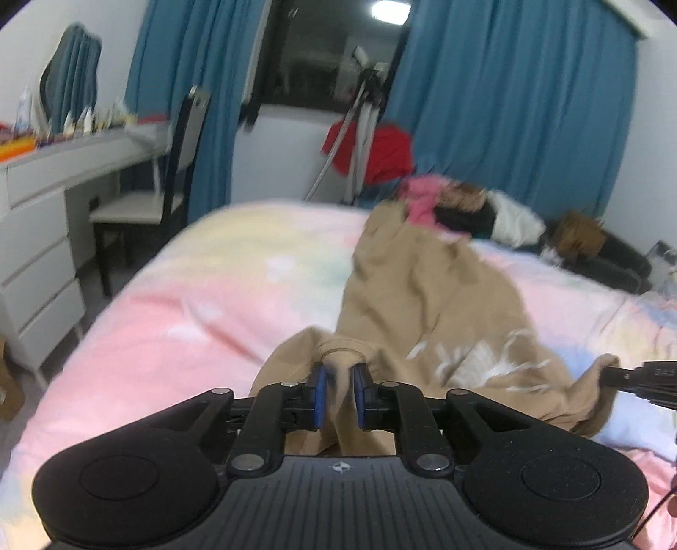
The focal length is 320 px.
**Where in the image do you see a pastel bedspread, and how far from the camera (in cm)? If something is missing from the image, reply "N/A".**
(203, 304), 32.6cm

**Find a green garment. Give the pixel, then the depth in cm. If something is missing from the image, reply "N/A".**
N/A

